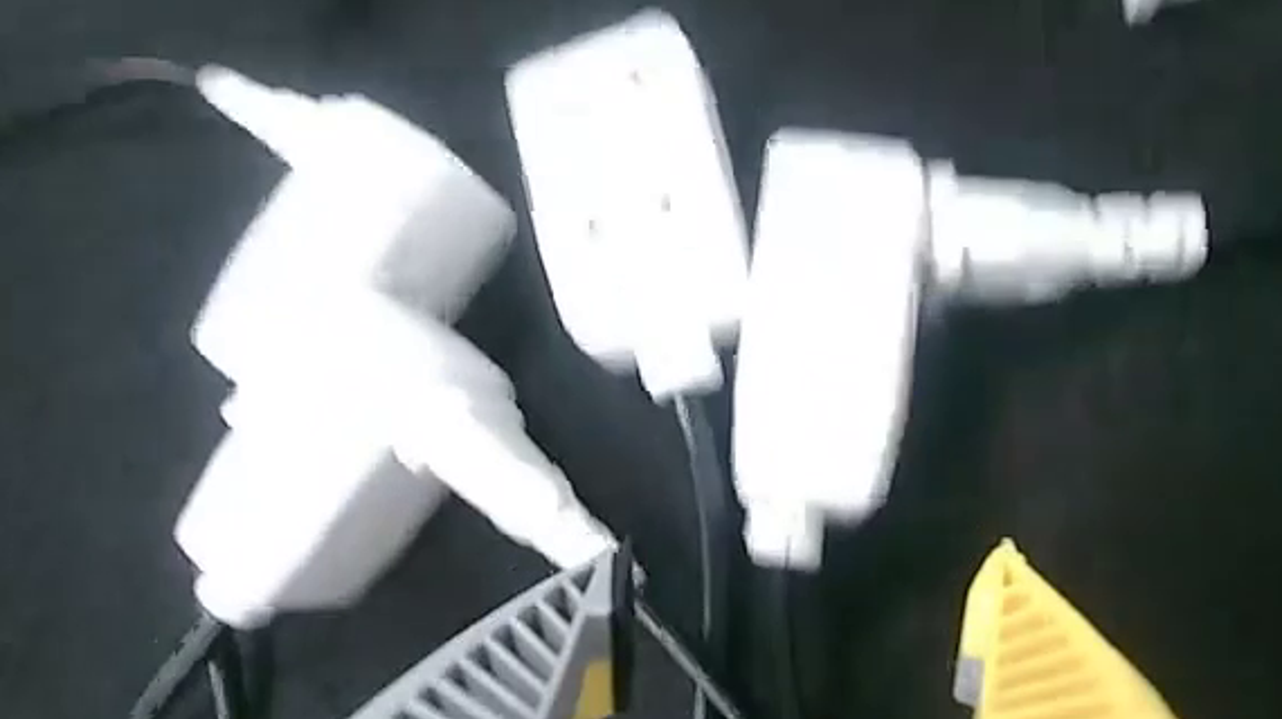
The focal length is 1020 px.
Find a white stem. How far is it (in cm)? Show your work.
Pixel: (1058, 234)
Opposite edges: (925, 230), (1206, 241)
Size in pixels = √((1206 − 925)² + (241 − 230)²) = 281 px
Actual size ≈ 3.8 cm
Depth = focal length × actual size ÷ size in pixels = 1020 × 3.8 ÷ 281 = 13.8 cm
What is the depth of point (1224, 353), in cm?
14.2
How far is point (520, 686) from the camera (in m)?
0.102
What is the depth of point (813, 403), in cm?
12.8
